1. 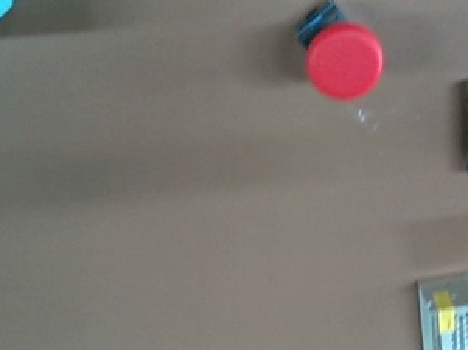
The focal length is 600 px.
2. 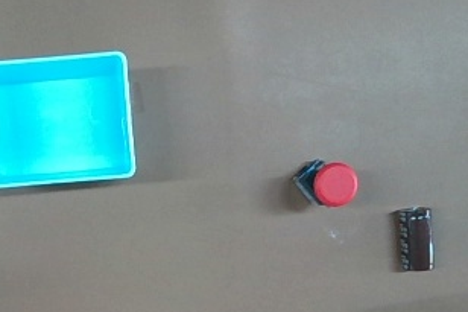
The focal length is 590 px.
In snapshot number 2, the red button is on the right.
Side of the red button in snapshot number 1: right.
